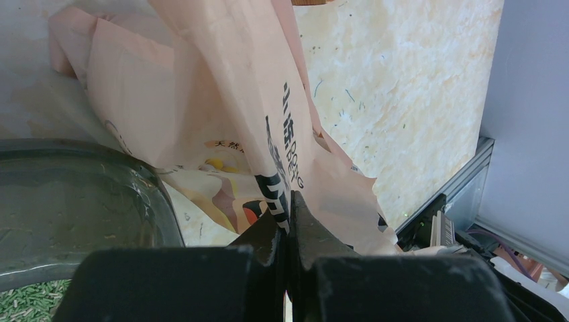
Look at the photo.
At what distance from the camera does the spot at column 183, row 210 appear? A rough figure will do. 0.27 m.
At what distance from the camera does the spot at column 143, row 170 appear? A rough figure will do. 0.17 m.
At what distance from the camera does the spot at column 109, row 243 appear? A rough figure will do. 0.15 m.
